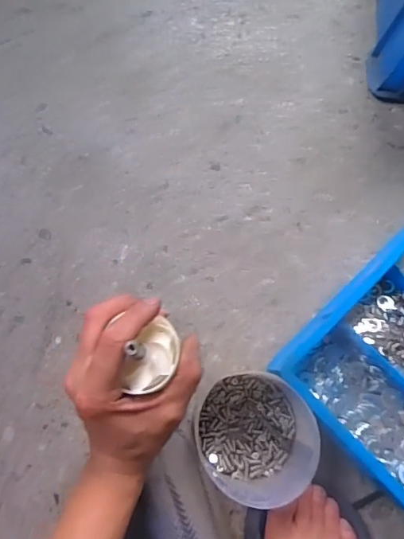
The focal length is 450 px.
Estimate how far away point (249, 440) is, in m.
0.41
